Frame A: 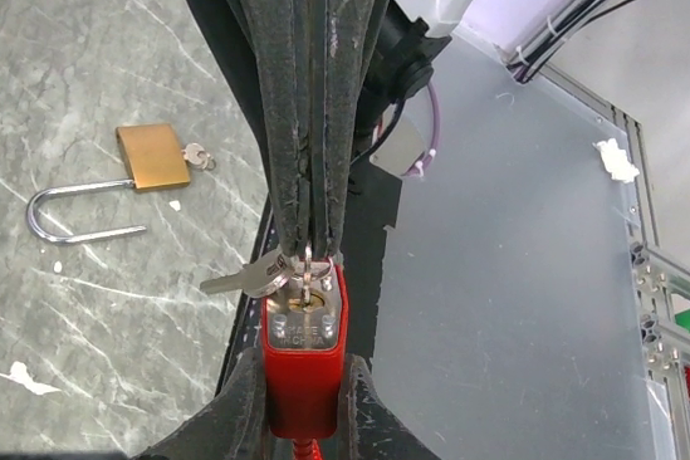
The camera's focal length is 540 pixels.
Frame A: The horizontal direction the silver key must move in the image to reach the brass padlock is left.
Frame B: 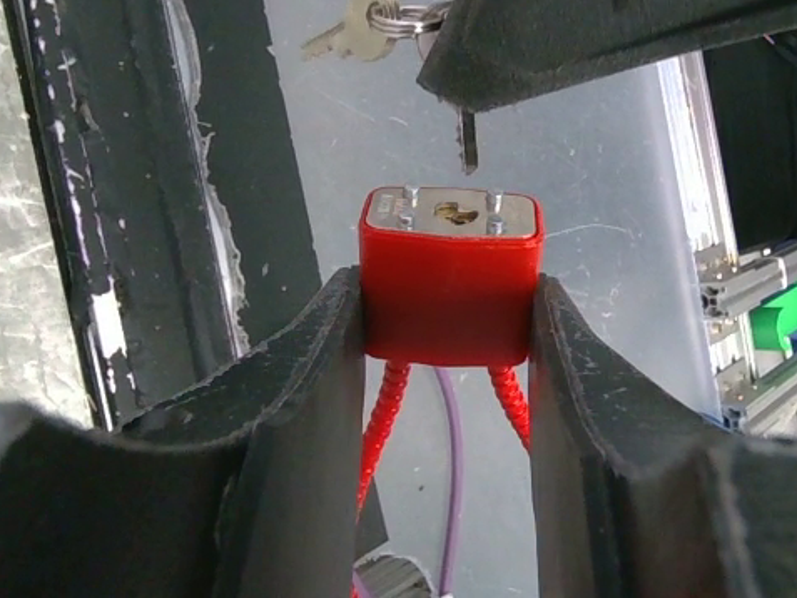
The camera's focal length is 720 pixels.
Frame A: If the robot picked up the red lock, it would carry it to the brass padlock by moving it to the left in the frame.
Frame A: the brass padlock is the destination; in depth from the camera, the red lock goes farther
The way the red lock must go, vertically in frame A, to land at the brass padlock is up.
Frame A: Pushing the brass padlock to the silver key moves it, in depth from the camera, closer
